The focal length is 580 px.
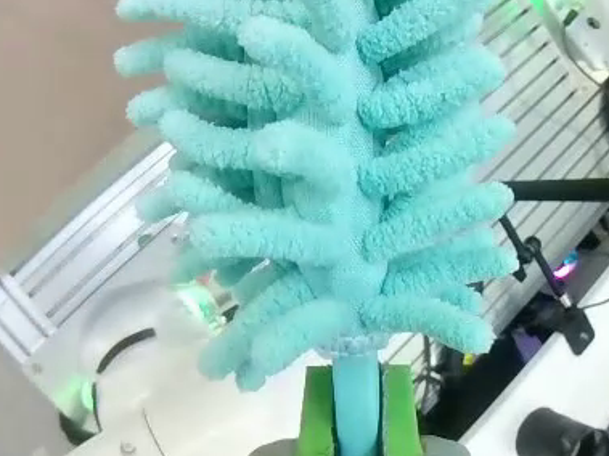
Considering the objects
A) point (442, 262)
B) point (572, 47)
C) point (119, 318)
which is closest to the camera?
point (442, 262)

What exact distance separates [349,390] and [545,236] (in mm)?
743

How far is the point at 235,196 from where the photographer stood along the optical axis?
10.8 cm

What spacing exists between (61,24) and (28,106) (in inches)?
3.00

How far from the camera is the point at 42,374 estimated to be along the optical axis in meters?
0.519

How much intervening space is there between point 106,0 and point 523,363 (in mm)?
648

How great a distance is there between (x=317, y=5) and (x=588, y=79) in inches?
34.58

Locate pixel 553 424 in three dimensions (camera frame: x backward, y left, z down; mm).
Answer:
(-649, -307, 243)

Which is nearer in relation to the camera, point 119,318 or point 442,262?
point 442,262

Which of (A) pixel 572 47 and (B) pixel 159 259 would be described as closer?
(B) pixel 159 259

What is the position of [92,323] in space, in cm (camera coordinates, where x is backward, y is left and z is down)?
(-54.0, 20.8, 9.1)

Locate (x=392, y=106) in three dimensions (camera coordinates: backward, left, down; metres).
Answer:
(-0.101, -0.015, -0.022)

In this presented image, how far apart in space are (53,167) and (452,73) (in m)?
0.436

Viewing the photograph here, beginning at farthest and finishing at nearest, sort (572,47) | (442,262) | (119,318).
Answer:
(572,47)
(119,318)
(442,262)

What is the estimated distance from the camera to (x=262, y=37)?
0.293 ft

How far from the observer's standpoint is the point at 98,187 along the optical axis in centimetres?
53.5

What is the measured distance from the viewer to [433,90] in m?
0.100

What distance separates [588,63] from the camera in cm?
81.0

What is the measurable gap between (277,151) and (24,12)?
1.493ft

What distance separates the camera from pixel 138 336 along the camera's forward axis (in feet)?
1.854

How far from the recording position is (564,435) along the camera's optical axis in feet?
2.050

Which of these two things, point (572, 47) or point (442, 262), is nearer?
point (442, 262)

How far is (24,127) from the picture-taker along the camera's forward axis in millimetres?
451
